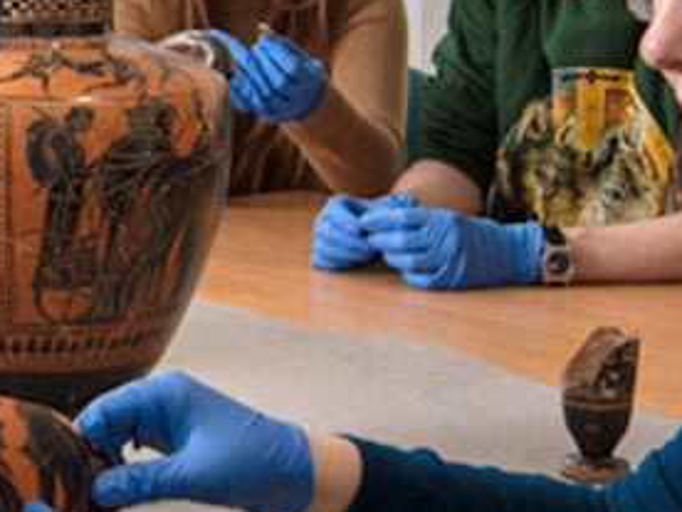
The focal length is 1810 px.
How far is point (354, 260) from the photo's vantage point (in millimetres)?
2130

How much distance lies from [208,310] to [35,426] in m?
0.82

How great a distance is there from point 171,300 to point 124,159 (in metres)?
0.14

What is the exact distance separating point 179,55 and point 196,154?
4.2 inches

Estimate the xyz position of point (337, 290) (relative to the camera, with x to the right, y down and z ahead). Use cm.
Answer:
(0, 4, 205)

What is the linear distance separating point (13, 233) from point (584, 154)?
4.16ft

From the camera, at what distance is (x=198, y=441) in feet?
3.96

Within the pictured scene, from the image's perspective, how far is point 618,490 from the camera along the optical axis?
128cm

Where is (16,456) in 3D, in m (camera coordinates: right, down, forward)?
(-0.20, 0.12, 1.10)

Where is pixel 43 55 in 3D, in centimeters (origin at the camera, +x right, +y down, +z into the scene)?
(-23, -15, 136)

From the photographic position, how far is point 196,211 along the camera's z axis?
1.41 metres

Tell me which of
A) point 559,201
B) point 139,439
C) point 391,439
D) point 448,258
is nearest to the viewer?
point 139,439

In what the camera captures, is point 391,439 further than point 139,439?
Yes

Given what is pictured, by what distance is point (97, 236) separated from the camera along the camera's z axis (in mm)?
1353

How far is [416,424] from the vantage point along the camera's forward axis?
158 centimetres

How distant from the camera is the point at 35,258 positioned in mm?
1345

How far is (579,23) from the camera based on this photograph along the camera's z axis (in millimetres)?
2461

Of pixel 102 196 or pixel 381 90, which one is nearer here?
pixel 102 196

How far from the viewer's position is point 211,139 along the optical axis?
1.42 meters

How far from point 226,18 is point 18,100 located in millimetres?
1569

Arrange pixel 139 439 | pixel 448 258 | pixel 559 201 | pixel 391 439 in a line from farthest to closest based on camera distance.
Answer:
pixel 559 201, pixel 448 258, pixel 391 439, pixel 139 439

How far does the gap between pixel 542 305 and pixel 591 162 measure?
50 cm
